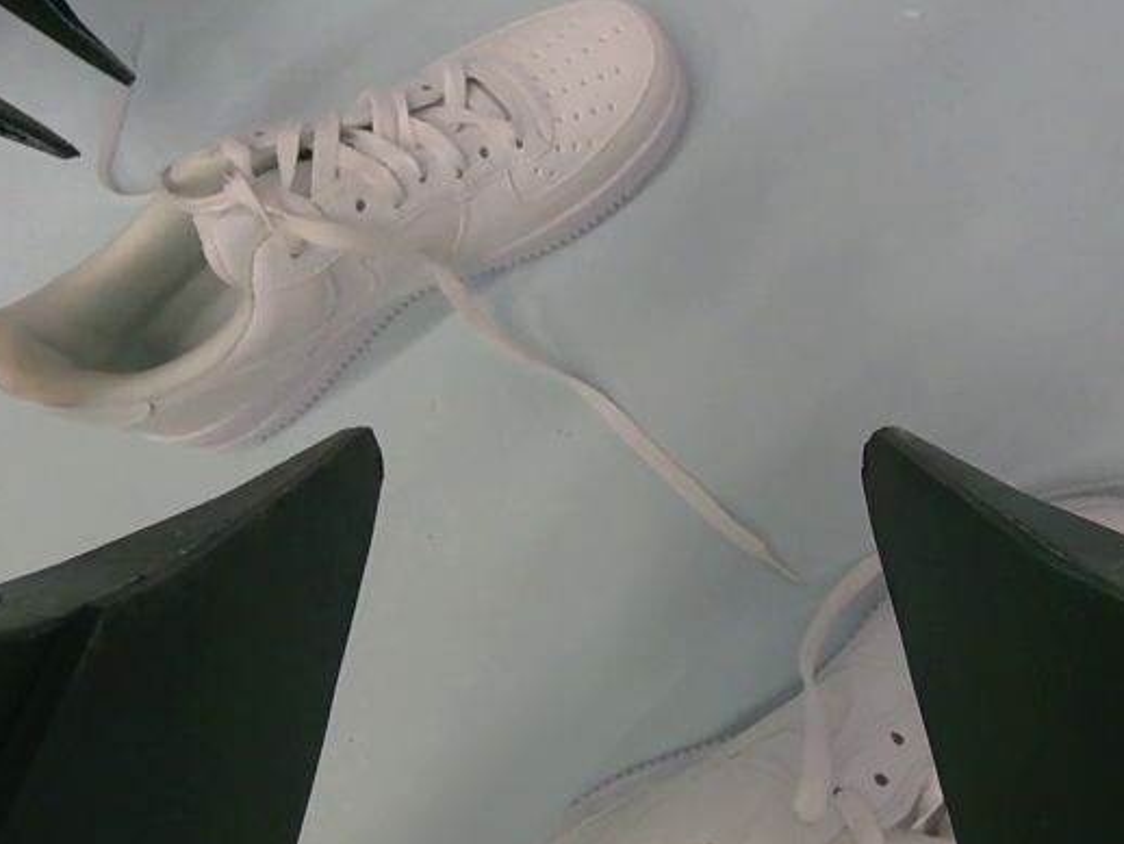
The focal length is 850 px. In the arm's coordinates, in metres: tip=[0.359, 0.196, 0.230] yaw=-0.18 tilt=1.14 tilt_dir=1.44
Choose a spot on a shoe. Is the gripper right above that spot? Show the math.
Shoe: pixel (829, 782)
Where the gripper would land: (680, 514)
Offset right in the picture: about 0.044 m
Offset up in the picture: about -0.079 m
Picture right, in the arm's axes = (cos(yaw), sin(yaw)) = (cos(-0.18), sin(-0.18)) = (0.984, -0.179)
Picture up, in the arm's axes = (-sin(yaw), cos(yaw)) = (0.179, 0.984)
Move = offset right * picture right + offset up * picture up = 0.044 * (0.984, -0.179) + (-0.079) * (0.179, 0.984) = (0.029, -0.086) m
Target = tip + move = (0.359, 0.196) + (0.029, -0.086) = (0.388, 0.110) m
Length of the move = sqrt(0.029^2 + (-0.086)^2) = 0.091 m
Lined up (within 0.02 m)? 0.091 >= 0.02, so no
